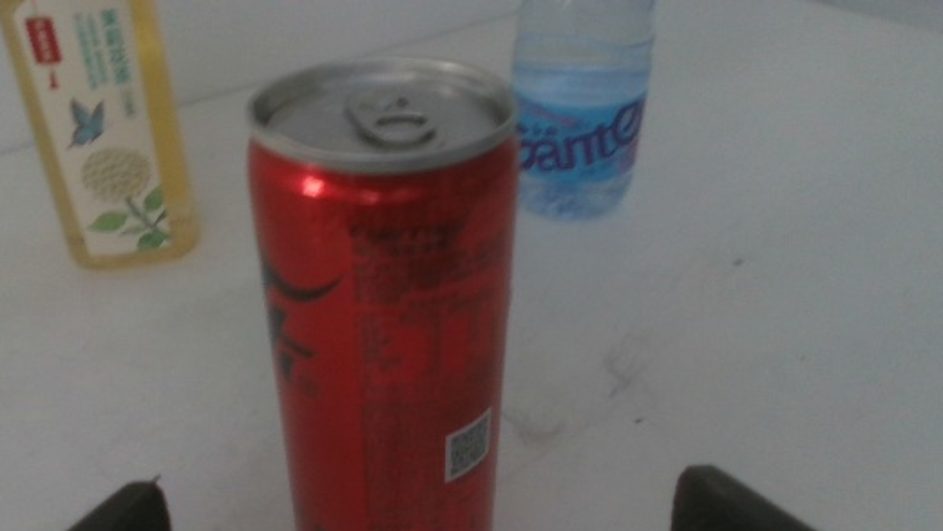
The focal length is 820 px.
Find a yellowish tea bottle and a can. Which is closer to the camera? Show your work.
Yellowish tea bottle: at (84, 44), depth ≈ 32.0 cm
Can: at (384, 147), depth ≈ 15.4 cm
Depths: 15.4 < 32.0
Closer to the camera: can
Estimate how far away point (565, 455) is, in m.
0.29
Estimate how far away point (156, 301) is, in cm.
36.7
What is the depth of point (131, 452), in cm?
29.3
